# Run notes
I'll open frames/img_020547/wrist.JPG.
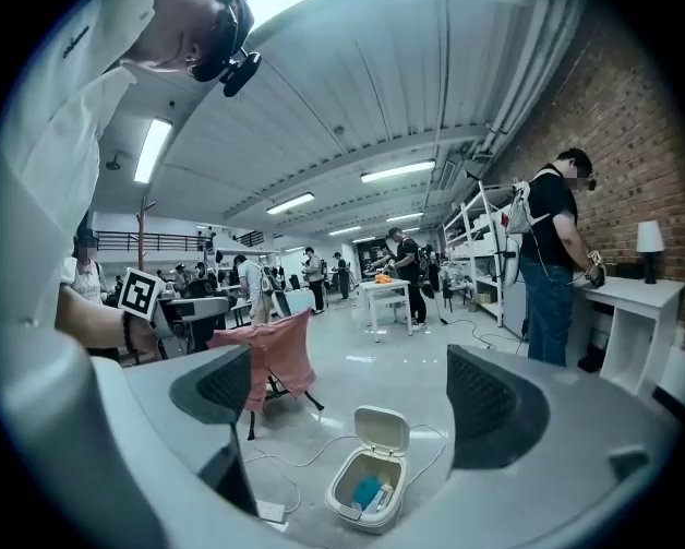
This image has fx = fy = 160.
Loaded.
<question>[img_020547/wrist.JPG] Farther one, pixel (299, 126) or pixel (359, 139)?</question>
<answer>pixel (359, 139)</answer>
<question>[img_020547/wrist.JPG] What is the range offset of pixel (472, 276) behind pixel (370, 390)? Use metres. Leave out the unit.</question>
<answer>1.39</answer>
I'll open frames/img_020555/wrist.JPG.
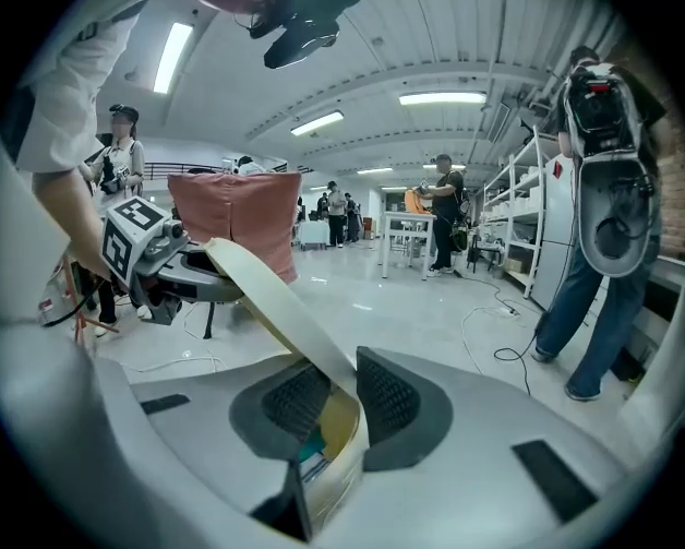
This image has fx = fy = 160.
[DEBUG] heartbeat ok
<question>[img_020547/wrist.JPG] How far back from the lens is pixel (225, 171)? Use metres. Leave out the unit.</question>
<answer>2.16</answer>
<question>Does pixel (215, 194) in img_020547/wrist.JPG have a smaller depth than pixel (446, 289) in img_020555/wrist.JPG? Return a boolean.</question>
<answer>False</answer>
